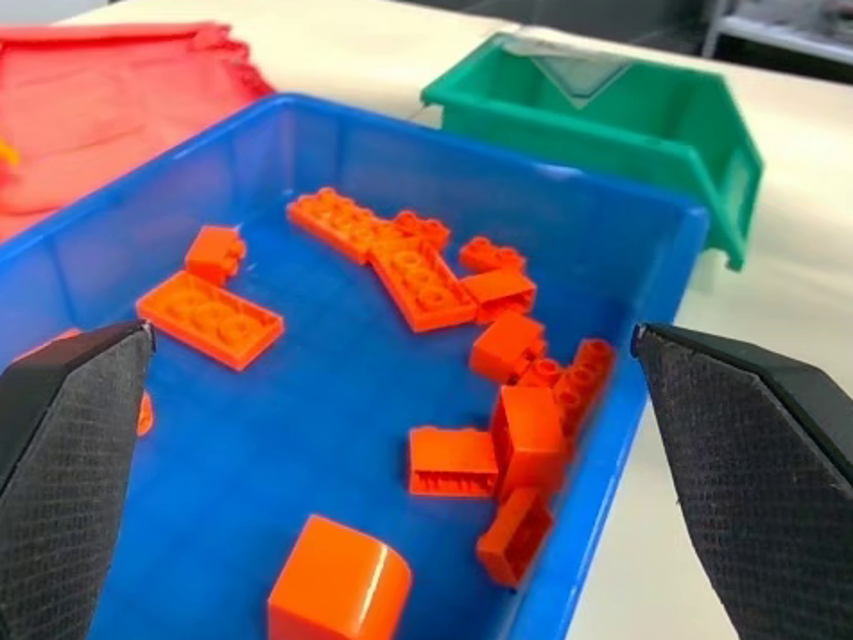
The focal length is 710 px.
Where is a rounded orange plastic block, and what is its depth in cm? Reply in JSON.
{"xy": [339, 594], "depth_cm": 19.0}
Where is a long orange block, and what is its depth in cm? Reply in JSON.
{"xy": [199, 314], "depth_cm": 31.2}
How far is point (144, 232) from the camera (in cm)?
32.7
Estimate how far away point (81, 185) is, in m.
0.406
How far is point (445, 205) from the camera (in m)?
0.372
